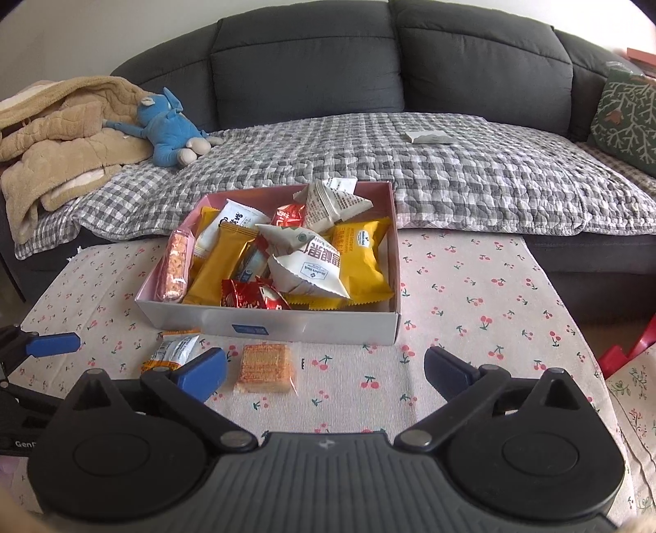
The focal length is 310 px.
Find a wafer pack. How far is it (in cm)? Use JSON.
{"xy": [265, 369], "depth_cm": 22.2}
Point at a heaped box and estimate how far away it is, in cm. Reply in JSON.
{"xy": [312, 328], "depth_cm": 24.5}
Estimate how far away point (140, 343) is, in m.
0.28
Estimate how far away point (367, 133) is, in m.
0.56
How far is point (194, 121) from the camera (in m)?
0.81
